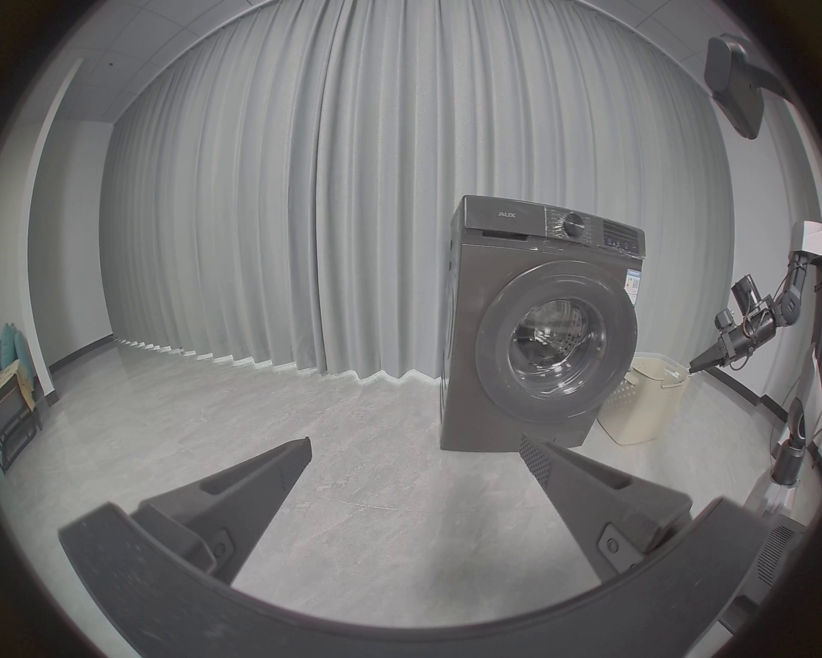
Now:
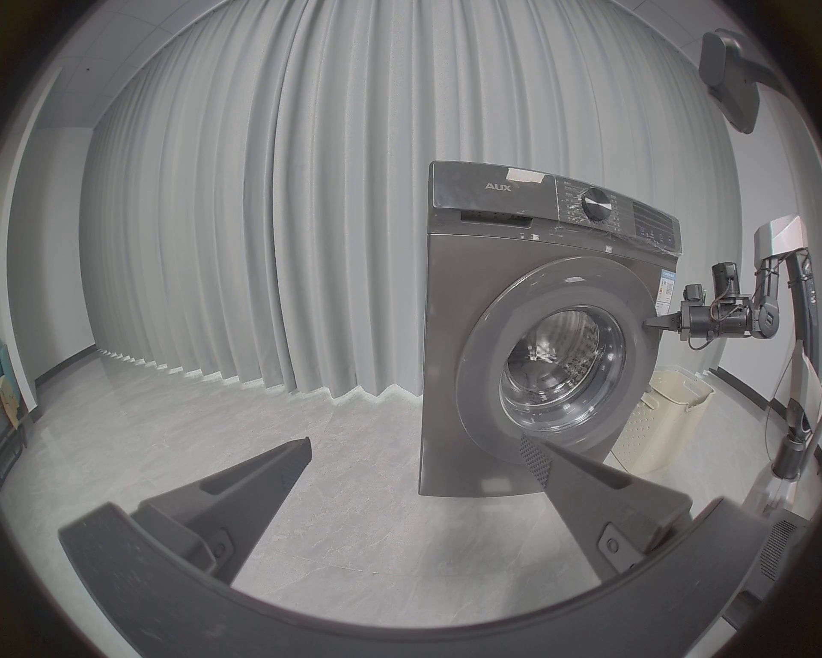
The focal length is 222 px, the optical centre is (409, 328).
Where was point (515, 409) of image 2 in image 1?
[517, 373]
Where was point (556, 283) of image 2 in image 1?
[544, 278]
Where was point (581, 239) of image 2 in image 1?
[561, 248]
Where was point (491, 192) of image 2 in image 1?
[502, 218]
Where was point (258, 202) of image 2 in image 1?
[302, 206]
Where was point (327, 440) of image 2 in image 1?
[359, 411]
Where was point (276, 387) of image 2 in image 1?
[308, 369]
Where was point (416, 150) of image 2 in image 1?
[440, 164]
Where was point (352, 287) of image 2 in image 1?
[383, 282]
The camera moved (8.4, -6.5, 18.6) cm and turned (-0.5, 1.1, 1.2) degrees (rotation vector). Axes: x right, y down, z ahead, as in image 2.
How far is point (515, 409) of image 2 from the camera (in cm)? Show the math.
In image 1: (517, 373)
Lens distortion: too large to triangulate
Depth by eye ~ 49.4 cm
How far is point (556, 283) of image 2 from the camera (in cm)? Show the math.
In image 1: (544, 278)
Lens distortion: too large to triangulate
Depth by eye ~ 35.5 cm
